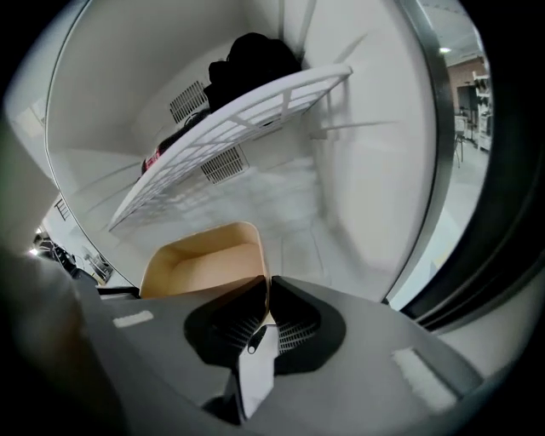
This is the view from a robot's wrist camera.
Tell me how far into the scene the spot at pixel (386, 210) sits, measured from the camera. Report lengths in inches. 2.7 in
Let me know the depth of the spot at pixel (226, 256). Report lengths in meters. 0.158 m
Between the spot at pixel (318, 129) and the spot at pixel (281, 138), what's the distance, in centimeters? 8.5 cm
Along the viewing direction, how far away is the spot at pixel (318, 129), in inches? 5.3 in
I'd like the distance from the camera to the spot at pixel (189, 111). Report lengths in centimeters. 17.7 cm
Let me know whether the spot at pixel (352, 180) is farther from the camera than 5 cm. Yes
